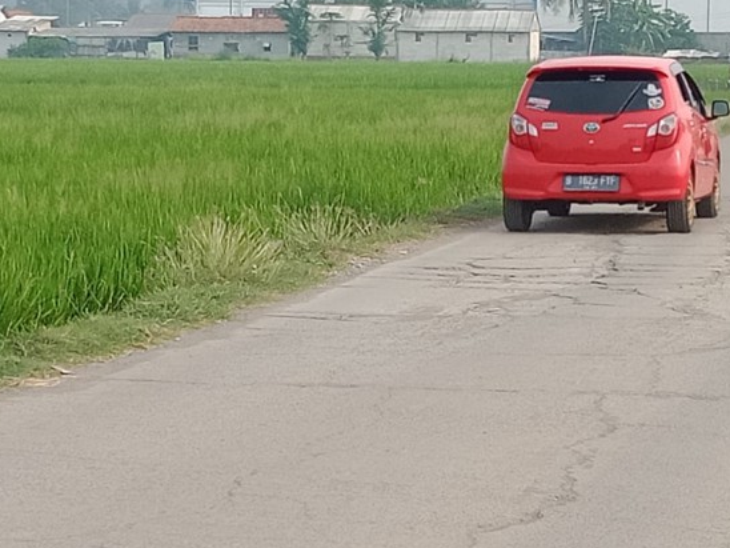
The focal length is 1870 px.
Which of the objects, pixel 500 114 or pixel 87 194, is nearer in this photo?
pixel 87 194

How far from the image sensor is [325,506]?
6.86 metres

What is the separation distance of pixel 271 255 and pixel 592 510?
7.10m

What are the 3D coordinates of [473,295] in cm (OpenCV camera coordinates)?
(74, 15, 1272)

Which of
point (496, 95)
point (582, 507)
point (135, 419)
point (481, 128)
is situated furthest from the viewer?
point (496, 95)

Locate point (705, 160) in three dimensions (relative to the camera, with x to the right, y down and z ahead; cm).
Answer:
(323, -107, 1774)

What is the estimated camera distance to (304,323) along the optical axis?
37.8 ft

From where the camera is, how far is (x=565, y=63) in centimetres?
1693

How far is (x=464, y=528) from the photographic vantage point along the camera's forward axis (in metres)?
6.56

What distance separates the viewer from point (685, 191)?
16.5 m

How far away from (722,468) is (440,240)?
30.1 feet

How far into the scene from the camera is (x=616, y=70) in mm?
16733

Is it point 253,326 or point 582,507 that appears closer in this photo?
point 582,507

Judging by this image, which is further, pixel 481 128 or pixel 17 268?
pixel 481 128

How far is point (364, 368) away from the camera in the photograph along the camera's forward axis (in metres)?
9.82

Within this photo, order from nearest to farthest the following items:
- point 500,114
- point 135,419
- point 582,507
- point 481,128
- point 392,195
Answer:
1. point 582,507
2. point 135,419
3. point 392,195
4. point 481,128
5. point 500,114

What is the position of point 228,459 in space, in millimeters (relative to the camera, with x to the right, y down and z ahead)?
(-557, 756, 7616)

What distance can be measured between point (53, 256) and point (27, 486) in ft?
15.3

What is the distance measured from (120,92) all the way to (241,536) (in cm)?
4115

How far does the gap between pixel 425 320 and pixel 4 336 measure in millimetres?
2695

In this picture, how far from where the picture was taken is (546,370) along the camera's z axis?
9.77 m

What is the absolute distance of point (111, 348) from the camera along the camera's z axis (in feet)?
34.4

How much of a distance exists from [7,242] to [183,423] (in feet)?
12.5
